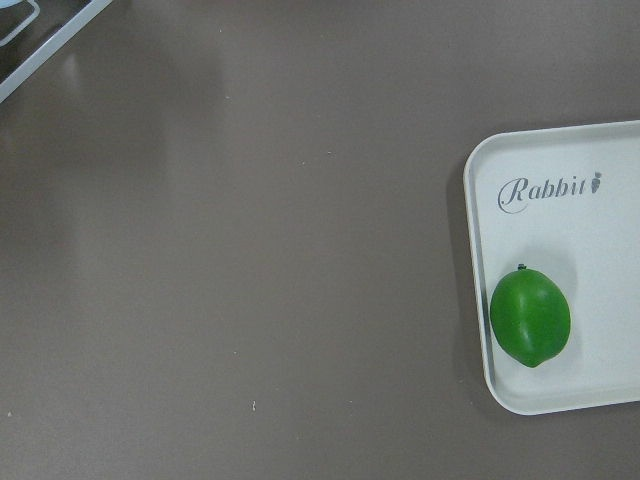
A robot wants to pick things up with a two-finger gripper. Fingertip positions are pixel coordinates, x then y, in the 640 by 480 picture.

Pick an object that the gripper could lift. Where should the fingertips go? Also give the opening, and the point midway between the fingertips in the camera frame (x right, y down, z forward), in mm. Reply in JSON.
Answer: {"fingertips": [[503, 369], [535, 257]], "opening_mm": 90, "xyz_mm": [154, 54, 359]}

